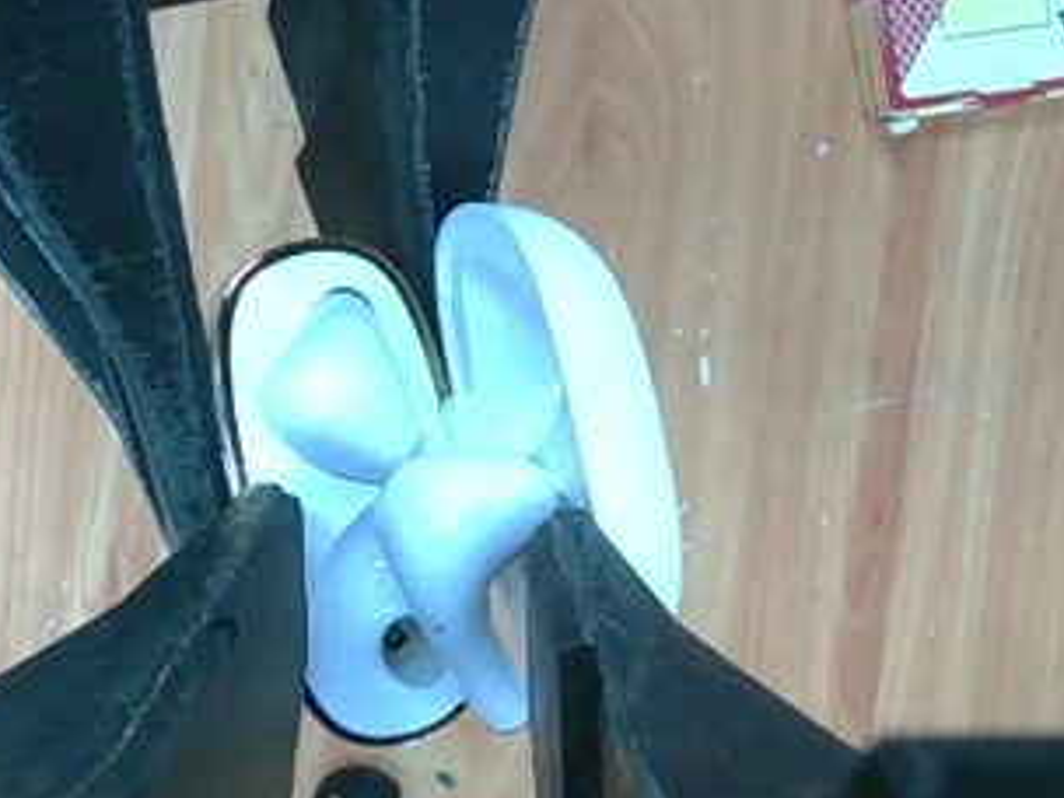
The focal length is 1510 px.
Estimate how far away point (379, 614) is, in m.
0.150
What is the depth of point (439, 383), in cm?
15.5
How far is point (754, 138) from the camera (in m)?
0.418
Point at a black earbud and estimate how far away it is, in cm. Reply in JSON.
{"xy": [358, 785], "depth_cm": 40.1}
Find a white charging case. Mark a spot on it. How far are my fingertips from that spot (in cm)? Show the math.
Where the fingertips would meet: at (411, 531), depth: about 14.9 cm
White charging case: at (428, 446), depth: about 15.1 cm
Ahead = object depth - fingertip depth = 15.1 - 14.9 = 0.2 cm
Right of the fingertips: about 0.2 cm
Down from the fingertips: about -0.8 cm
Distance = sqrt(ahead^2 + right^2 + down^2) = sqrt(0.2^2 + 0.2^2 + (-0.8)^2) = 0.8 cm
